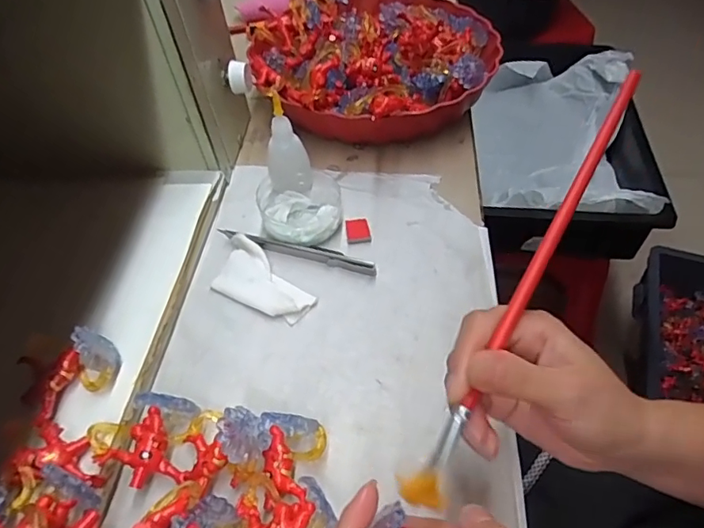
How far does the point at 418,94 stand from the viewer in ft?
1.630

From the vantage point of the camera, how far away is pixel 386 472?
0.956ft

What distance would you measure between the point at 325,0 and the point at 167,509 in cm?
52.0

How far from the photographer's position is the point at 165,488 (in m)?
0.294

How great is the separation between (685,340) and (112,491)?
0.980 metres

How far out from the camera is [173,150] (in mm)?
442

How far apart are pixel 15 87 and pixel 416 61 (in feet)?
1.042

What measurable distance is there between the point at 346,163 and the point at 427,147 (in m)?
0.077

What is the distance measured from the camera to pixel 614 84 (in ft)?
2.543

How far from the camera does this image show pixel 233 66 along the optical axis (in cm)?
46.0

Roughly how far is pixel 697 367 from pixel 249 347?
85.2 centimetres

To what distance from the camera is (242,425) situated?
0.943 feet

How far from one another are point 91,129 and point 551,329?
37.8cm

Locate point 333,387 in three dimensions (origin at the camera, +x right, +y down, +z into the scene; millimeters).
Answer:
(-11, 79, 328)

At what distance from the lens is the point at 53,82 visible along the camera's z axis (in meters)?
0.404

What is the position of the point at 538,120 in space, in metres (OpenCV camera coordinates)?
(0.329, -0.253, 0.902)

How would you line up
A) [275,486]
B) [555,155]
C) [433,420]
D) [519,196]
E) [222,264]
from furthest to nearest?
[555,155] → [519,196] → [222,264] → [433,420] → [275,486]

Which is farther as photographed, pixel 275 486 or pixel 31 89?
pixel 31 89

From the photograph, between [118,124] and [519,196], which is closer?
[118,124]

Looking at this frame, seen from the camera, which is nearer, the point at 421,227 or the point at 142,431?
the point at 142,431

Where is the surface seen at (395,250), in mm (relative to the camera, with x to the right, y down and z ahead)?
(35, -10, 404)

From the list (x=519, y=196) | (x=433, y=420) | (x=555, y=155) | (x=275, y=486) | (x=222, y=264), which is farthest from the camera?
(x=555, y=155)

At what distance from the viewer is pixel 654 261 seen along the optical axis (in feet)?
3.309
